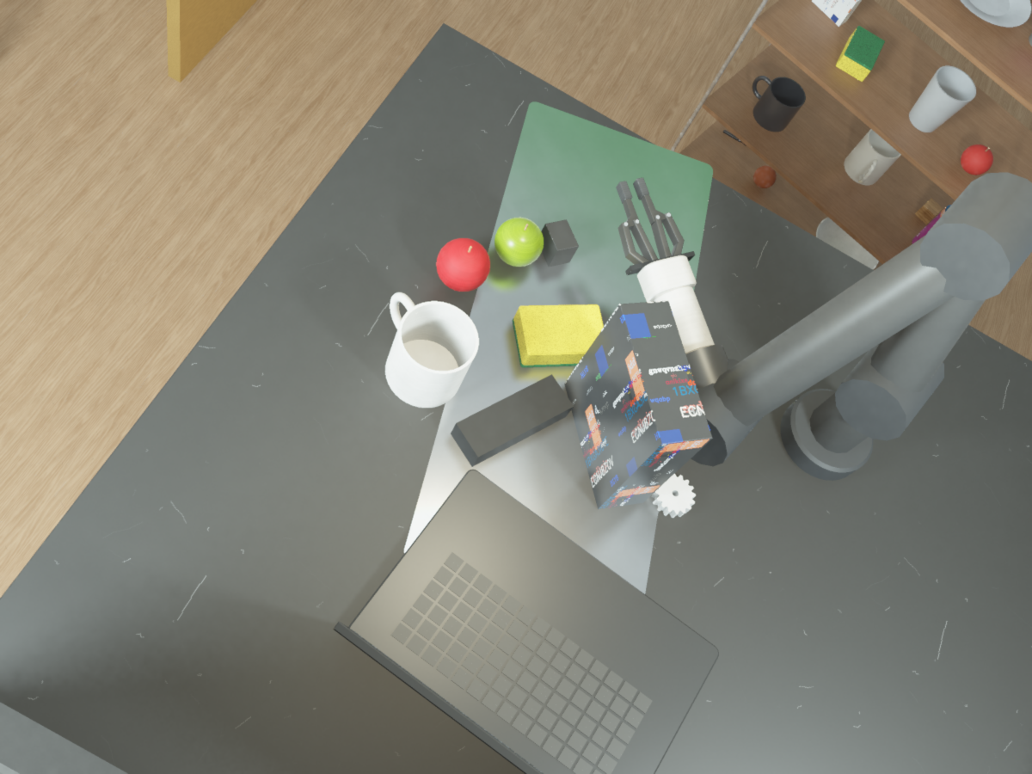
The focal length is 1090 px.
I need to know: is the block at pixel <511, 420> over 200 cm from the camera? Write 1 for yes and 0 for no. 0
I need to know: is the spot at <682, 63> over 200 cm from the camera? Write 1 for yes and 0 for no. 1
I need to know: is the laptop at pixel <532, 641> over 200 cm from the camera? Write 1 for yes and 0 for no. 0
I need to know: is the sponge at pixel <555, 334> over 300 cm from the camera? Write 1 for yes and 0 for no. 0
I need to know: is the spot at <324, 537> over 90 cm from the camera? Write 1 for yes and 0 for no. 1
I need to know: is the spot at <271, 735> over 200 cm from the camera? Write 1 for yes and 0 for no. 0
